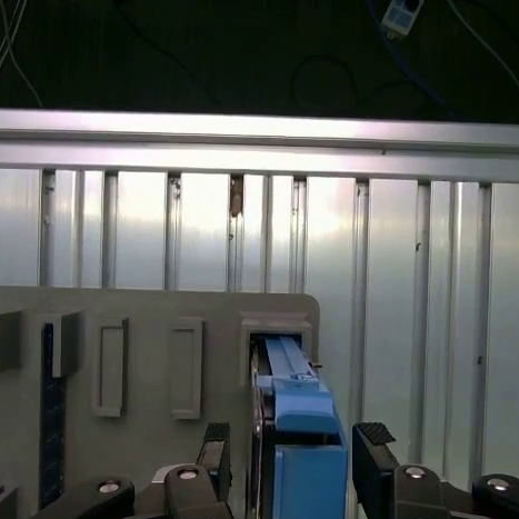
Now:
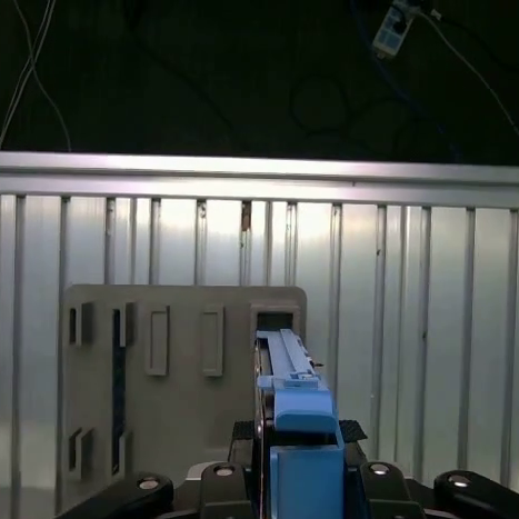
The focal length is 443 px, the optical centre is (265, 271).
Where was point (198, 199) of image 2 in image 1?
[170, 172]
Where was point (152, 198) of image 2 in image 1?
[107, 171]
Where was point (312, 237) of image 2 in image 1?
[328, 225]
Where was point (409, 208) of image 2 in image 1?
[461, 185]
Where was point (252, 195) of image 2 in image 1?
[245, 166]
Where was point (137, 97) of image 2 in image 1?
[123, 81]
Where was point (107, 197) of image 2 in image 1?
[43, 169]
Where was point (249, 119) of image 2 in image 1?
[246, 105]
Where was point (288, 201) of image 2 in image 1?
[294, 176]
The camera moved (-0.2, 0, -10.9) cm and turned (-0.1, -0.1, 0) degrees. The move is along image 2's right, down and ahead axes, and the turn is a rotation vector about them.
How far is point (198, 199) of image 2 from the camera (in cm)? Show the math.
Match in image 1: (170, 172)
Lens distortion: small
With the camera's turn undone = (170, 172) rotated by (0.1, 0.1, 0) degrees = (171, 171)
Shift in y = 171 − 199 = -28 px
Pixels from centre = 171 − 271 = -100 px
Depth = (focal length × move down − pixels from centre × move ahead) / shift = (443 × 0 − (-100) × (-10.9)) / (-28) = (0 − 1090) / (-28) = -1090 / (-28) = 38.9 cm
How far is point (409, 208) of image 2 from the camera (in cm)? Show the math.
Match in image 1: (461, 185)
Lens distortion: small
With the camera's turn undone = (461, 185) rotated by (0.1, 0.1, 0) degrees = (462, 184)
Shift in x = 462 − 409 = 53 px
Pixels from centre = 462 − 265 = 197 px
Depth = (focal length × move right − pixels from centre × move ahead) / shift = (443 × (-0.2) − 197 × (-10.9)) / 53 = (-88.6 − (-2147.3)) / 53 = 2058.7 / 53 = 38.8 cm
